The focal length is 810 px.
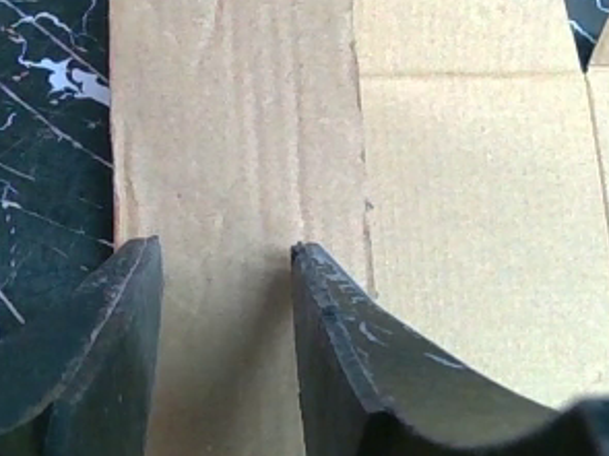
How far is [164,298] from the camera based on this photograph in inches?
5.95

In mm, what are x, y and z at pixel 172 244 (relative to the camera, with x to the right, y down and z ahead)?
(-25, 3, 153)

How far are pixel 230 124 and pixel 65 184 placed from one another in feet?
0.327

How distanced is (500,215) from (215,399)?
0.140 m

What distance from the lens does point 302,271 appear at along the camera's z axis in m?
0.138

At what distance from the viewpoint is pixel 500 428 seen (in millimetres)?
71

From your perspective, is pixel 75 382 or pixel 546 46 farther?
pixel 546 46

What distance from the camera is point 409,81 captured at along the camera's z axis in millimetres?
261

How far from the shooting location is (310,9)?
0.533 ft

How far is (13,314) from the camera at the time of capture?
230 mm

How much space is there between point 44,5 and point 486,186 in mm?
152

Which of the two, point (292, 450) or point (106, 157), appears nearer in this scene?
point (292, 450)

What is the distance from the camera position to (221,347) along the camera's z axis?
151mm

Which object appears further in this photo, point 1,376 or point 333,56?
point 333,56

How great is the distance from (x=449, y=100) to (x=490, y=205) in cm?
3.6

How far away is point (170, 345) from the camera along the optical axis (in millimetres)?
150

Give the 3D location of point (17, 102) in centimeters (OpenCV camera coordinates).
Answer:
(-8.8, -3.9, 23.9)
